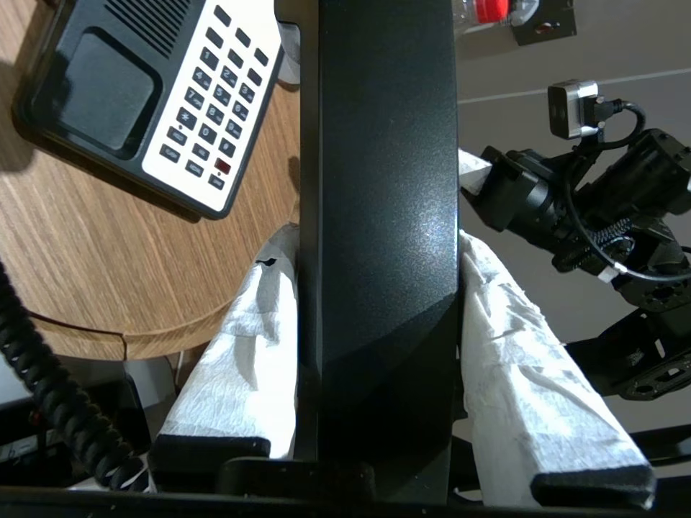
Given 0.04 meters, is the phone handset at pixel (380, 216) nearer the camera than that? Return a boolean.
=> False
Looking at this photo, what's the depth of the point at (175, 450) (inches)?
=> Approximately 2.4 inches.
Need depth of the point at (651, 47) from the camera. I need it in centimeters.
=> It's roughly 81.9 centimeters from the lens.
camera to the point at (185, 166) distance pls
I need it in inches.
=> I'd say 12.4 inches.
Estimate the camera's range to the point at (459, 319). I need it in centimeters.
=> Estimated at 9.6 centimeters.
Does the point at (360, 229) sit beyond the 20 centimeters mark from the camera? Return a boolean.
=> False
